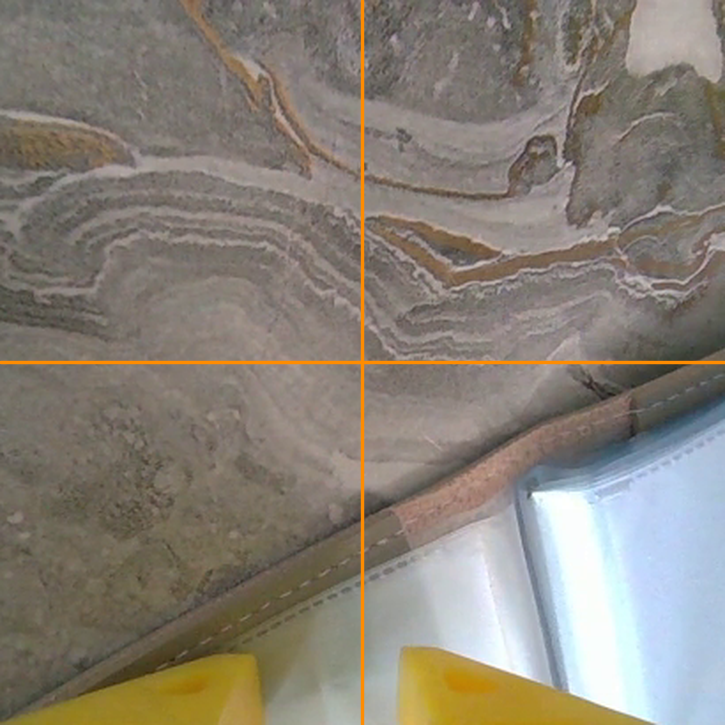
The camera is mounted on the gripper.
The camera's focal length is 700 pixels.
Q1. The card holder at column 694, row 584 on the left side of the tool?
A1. no

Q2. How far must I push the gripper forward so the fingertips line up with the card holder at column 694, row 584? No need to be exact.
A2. about 20mm

